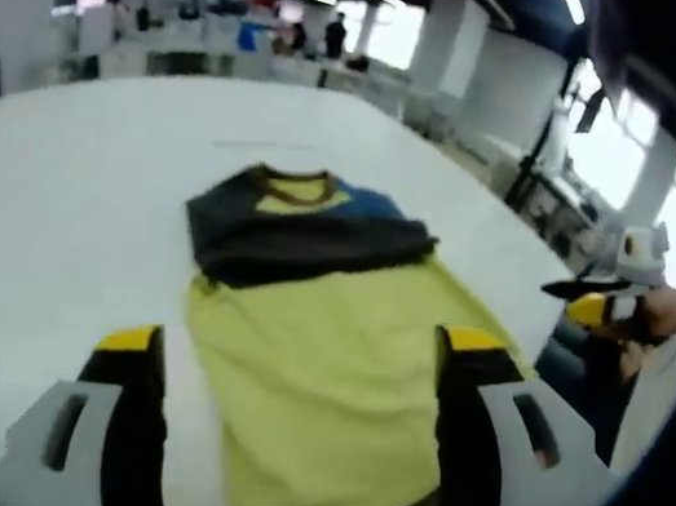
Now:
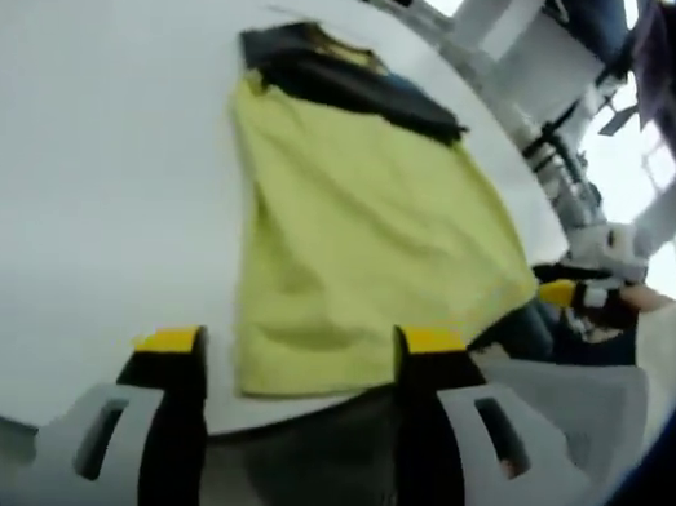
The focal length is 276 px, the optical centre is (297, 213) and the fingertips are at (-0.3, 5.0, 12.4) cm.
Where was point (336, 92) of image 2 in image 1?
[287, 267]
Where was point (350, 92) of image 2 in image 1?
[302, 260]
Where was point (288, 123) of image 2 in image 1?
[241, 328]
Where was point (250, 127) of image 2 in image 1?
[207, 348]
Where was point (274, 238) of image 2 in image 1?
[245, 455]
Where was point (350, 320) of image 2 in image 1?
[326, 499]
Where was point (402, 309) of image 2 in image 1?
[377, 475]
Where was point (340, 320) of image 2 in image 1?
[315, 502]
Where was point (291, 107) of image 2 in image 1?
[242, 306]
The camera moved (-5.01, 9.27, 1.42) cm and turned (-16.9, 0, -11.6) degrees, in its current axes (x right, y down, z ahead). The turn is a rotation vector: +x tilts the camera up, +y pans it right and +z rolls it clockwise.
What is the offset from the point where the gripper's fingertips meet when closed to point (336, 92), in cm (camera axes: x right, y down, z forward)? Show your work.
Match in image 1: (287, 267)
Lens distortion: too large to triangulate
Estimated depth ≈ 25.9 cm
Right of the camera ≈ 3.9 cm
Down from the camera ≈ -12.3 cm
Offset = (right, down, depth) - fingertips = (3.9, -12.3, 25.9) - (-0.3, 5.0, 12.4) = (4.2, -17.3, 13.5) cm
Between the fingers? no
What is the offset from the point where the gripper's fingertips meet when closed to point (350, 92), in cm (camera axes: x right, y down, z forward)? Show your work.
Match in image 1: (302, 260)
Lens distortion: too large to triangulate
Estimated depth ≈ 26.4 cm
Right of the camera ≈ 5.5 cm
Down from the camera ≈ -12.7 cm
Offset = (right, down, depth) - fingertips = (5.5, -12.7, 26.4) - (-0.3, 5.0, 12.4) = (5.8, -17.7, 14.0) cm
Between the fingers? no
